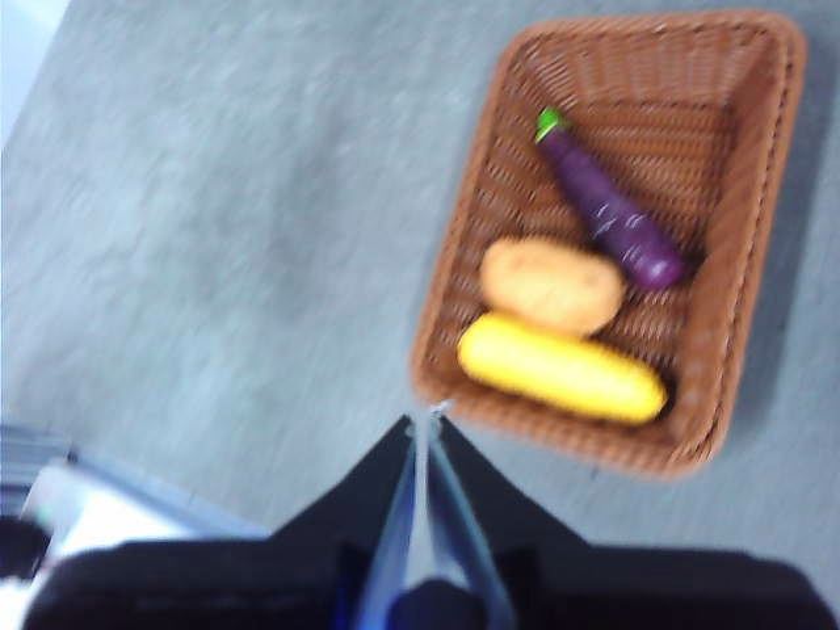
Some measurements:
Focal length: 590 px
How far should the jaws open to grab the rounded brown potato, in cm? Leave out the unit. 5.3
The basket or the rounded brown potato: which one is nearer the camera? rounded brown potato
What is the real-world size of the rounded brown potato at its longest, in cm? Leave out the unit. 9.1
